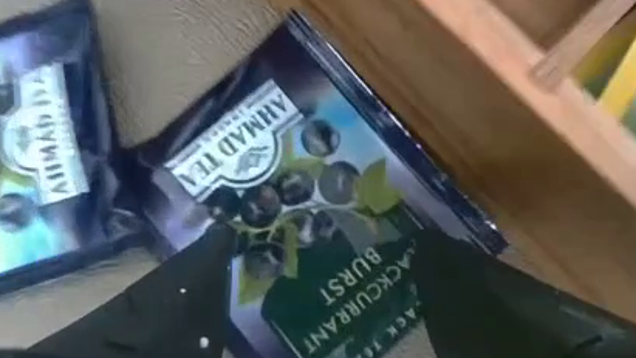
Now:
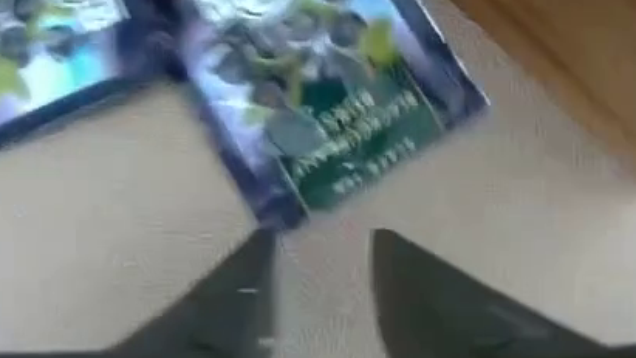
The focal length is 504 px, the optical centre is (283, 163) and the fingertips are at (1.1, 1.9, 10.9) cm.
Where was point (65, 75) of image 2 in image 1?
[17, 246]
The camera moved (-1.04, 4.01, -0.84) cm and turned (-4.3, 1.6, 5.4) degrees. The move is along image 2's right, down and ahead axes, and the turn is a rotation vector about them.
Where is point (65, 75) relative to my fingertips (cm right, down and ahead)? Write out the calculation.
Same point in image 1: (17, 246)
Lens distortion: small
Without the rotation = (17, 246) rotated by (4.3, -1.6, -5.4) degrees = (9, 234)
Disparity in y = 234 - 75 = 159 px
Pixels from centre = 234 - 163 = 71 px
Depth = (focal length * move down - pixels from centre * move ahead) / disparity = (504 * 4.01 - 71 * (-0.84)) / 159 = (2021.04 - (-59.64)) / 159 = 2080.68 / 159 = 13.1 cm
Right of the camera = (x - centre x) * depth / focal length = (65 - 283) * 13.1 / 504 = -5.7 cm
Down from the camera = (y - centre y) * depth / focal length = (75 - 163) * 13.1 / 504 = -2.3 cm
Offset = (right, down, depth) - fingertips = (-5.7, -2.3, 13.1) - (1.1, 1.9, 10.9) = (-6.8, -4.2, 2.2) cm
Between the fingers? no
